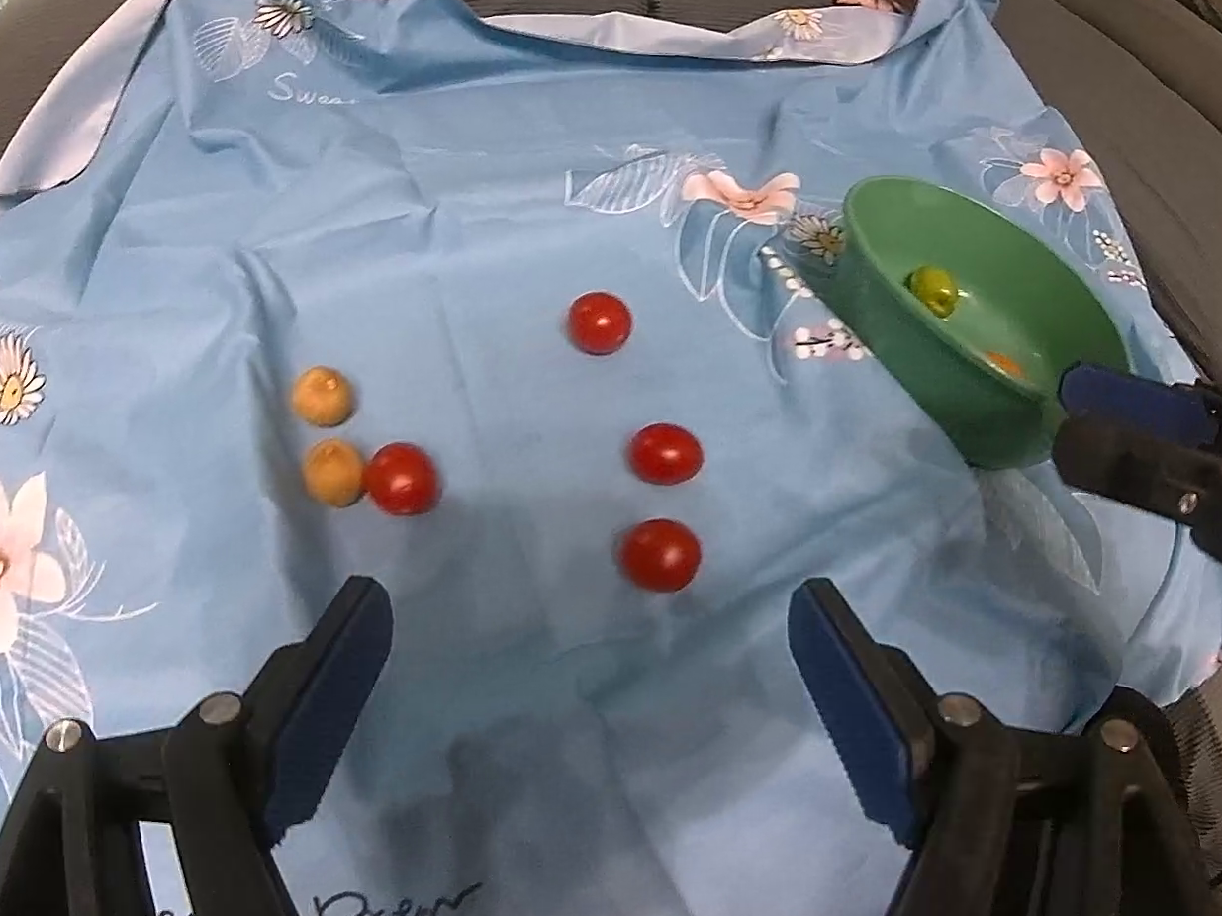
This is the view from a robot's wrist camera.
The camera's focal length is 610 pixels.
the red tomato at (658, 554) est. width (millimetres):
30
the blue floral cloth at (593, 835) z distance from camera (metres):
0.148
